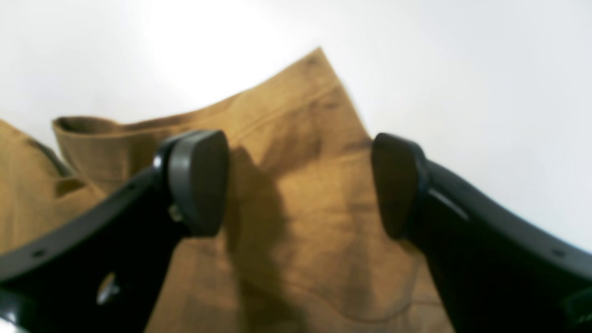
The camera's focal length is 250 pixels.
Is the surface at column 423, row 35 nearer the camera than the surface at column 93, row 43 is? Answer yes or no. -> Yes.
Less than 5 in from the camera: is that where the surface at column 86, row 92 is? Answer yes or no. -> No.
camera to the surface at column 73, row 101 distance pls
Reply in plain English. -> The camera is separated from the surface at column 73, row 101 by 6.0 in.
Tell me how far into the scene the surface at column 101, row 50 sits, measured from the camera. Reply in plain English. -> The camera is separated from the surface at column 101, row 50 by 6.0 in.
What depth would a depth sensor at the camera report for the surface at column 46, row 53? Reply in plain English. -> The z-distance from the camera to the surface at column 46, row 53 is 6.1 in.
